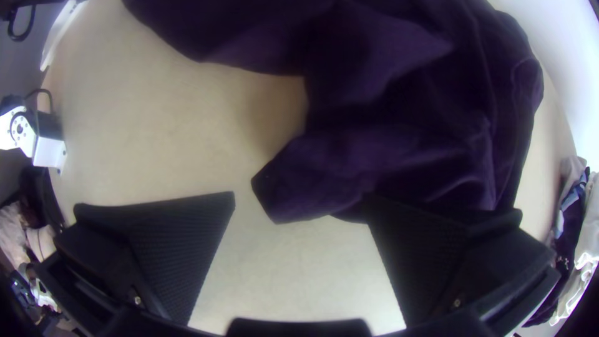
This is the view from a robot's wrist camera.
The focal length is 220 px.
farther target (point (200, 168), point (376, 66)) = point (200, 168)
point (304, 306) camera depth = 6in
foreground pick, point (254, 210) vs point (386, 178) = point (386, 178)
